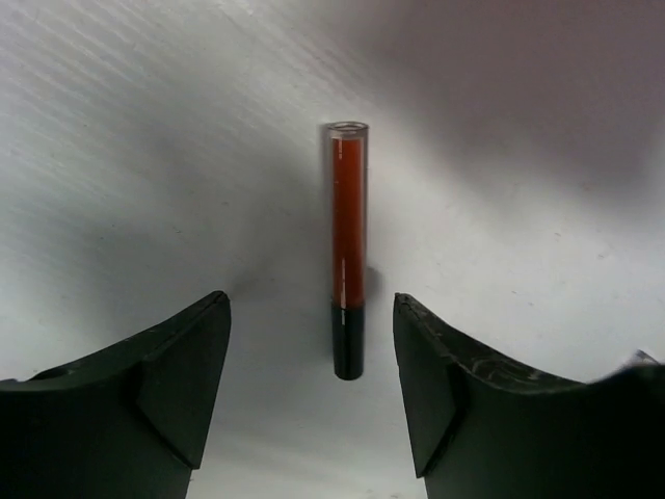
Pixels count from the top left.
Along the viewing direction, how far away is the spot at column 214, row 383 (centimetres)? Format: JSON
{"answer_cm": 12.5}
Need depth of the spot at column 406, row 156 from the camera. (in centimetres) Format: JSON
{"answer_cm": 14.1}
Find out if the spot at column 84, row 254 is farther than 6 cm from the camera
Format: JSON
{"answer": true}
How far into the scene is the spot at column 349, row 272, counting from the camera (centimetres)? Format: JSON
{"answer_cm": 14.7}
